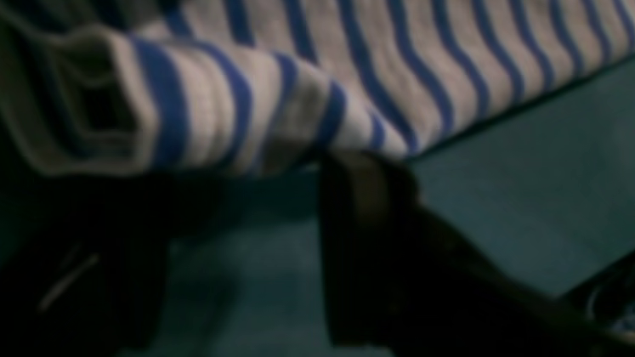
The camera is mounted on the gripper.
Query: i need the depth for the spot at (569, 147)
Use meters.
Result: It's 0.191 m away.
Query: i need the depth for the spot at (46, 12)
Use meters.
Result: It's 0.083 m away.
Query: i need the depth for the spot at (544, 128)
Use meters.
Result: It's 0.182 m away.
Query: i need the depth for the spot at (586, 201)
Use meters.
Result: It's 0.197 m away.
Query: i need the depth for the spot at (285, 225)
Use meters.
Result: It's 0.127 m away.
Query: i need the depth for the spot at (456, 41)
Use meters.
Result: It's 0.150 m away.
